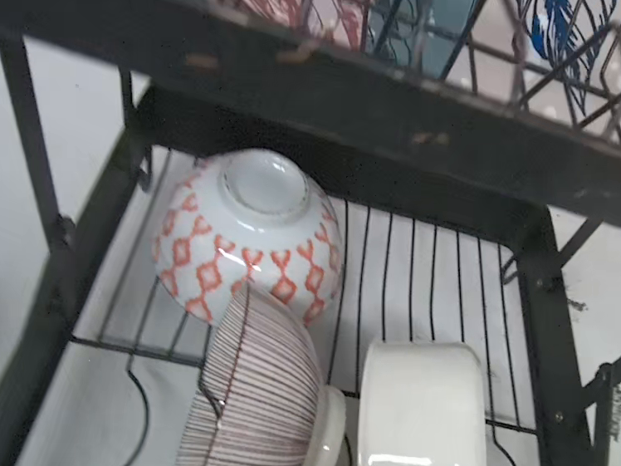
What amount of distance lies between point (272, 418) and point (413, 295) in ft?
0.692

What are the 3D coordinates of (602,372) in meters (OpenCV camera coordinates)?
(0.152, 0.067, 0.266)

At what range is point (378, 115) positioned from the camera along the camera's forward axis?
11.6 centimetres

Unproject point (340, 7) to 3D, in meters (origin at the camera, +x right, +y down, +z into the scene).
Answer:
(0.035, -0.201, 0.581)

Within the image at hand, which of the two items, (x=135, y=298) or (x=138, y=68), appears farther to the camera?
(x=135, y=298)

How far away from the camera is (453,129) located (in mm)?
116

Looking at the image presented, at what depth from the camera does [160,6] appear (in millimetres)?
109

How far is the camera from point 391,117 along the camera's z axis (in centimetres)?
11.6

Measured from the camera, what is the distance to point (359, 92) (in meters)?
0.113

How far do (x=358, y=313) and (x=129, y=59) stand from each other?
27.6 centimetres

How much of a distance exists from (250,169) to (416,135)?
8.50 inches

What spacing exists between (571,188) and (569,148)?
0.010 m

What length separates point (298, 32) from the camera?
0.110 meters

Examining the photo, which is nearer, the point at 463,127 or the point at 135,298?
the point at 463,127

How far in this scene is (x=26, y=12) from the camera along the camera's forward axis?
11.3 centimetres

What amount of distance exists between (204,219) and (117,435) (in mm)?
116

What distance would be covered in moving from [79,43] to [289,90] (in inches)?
1.51

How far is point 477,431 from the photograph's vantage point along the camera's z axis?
0.216 m

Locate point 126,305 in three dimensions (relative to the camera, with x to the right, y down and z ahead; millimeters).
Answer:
(-107, 43, 353)

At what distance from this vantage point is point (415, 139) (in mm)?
118
